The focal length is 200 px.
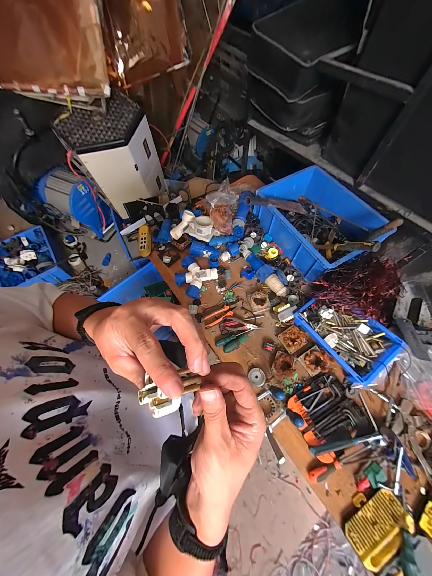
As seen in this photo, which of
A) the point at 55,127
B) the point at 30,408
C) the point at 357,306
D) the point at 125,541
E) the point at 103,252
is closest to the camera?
the point at 30,408

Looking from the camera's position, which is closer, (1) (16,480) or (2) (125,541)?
(1) (16,480)

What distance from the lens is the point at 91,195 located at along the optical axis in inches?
61.22

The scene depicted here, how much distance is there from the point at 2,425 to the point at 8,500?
0.05m

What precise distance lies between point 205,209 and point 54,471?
3.462 ft

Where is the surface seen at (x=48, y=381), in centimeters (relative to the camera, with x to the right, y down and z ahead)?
(-18.0, 10.1, 21.5)

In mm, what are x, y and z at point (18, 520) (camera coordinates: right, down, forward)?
(-142, 166, 143)

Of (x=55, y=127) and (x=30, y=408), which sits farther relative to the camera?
(x=55, y=127)

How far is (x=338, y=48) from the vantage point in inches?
30.87

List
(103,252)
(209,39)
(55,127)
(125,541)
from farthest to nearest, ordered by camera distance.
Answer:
(103,252) → (209,39) → (55,127) → (125,541)

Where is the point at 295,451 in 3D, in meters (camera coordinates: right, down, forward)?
(0.261, 0.537, 0.660)

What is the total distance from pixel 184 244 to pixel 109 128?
30.30 inches

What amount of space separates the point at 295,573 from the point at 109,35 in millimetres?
3010

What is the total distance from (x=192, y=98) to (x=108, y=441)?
1.91m

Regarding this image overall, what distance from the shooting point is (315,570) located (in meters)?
1.07

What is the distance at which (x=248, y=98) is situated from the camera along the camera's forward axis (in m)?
1.07

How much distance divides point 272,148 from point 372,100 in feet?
3.35

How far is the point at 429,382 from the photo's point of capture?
0.69 metres

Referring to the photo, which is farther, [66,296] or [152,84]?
[152,84]

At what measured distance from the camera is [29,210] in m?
1.47

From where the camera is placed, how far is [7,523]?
0.14m

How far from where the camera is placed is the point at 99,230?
1806 mm

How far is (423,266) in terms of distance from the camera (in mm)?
1047
